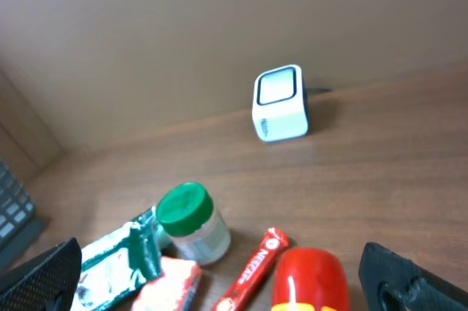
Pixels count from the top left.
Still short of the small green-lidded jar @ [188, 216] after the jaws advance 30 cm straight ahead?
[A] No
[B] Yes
A
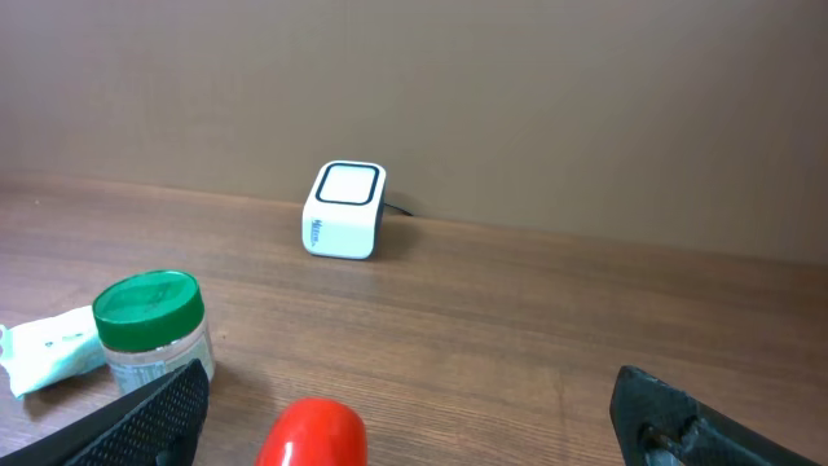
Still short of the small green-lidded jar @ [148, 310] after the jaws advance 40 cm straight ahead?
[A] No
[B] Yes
A
